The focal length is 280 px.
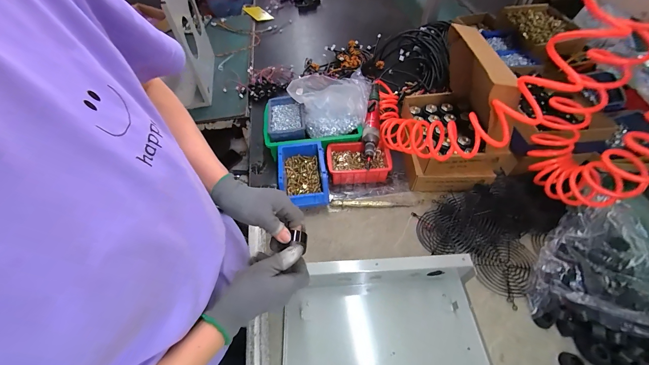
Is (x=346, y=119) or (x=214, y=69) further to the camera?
(x=214, y=69)

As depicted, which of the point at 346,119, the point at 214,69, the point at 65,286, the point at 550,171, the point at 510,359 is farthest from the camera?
the point at 214,69

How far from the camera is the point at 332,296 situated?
498 millimetres

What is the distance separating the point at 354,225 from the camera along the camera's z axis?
0.614 m

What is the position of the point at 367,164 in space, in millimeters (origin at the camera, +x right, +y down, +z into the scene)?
(105, -45, 675)

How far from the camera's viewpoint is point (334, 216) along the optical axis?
624 mm

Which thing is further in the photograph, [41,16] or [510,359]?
[510,359]

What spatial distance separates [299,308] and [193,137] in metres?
0.338

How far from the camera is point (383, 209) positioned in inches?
24.92

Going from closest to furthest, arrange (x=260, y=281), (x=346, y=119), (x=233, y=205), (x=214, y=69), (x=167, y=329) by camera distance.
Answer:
(x=167, y=329)
(x=260, y=281)
(x=233, y=205)
(x=346, y=119)
(x=214, y=69)

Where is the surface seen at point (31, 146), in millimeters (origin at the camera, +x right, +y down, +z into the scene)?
(-175, -21, 164)

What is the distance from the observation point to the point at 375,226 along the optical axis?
24.04 inches

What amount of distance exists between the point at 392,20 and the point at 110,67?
1.248m

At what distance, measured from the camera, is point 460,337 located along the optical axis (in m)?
0.456

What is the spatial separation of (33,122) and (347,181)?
57.8cm

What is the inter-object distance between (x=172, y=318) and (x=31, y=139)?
0.202m

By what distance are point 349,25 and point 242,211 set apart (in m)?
1.164

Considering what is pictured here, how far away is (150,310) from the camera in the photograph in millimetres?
243

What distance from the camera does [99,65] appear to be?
0.219 m

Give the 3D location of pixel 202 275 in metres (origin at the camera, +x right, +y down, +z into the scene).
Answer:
(-0.139, 0.106, 0.315)

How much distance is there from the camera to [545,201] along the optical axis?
574 mm

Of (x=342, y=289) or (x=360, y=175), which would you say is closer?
(x=342, y=289)

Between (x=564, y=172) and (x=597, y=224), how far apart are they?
0.368 feet
